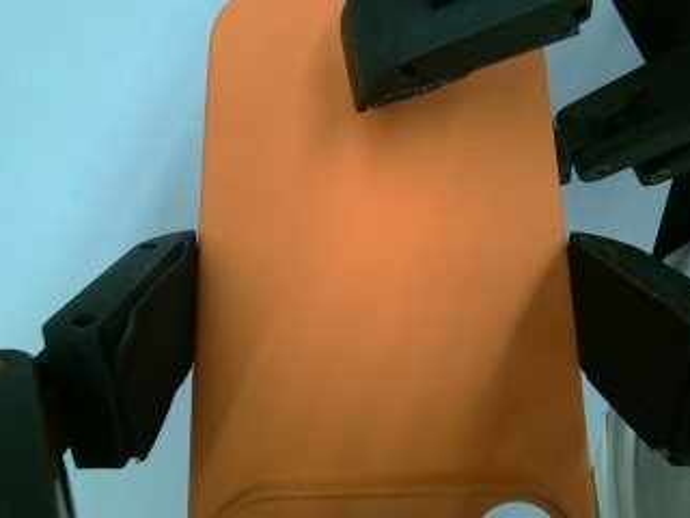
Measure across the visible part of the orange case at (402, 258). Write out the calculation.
True size ≈ 6.6 cm
Opposite edges: (203, 258), (566, 258)
Apparent size = 566 - 203 = 363 px
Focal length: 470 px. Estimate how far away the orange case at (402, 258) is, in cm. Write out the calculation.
Depth = focal length * true size / apparent size = 470 * 6.6 / 363 = 8.5 cm
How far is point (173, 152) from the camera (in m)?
0.21
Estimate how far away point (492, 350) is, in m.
0.08
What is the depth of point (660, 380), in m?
0.07
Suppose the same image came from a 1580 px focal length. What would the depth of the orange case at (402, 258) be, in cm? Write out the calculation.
Depth = focal length * true size / apparent size = 1580 * 6.6 / 363 = 28.7 cm
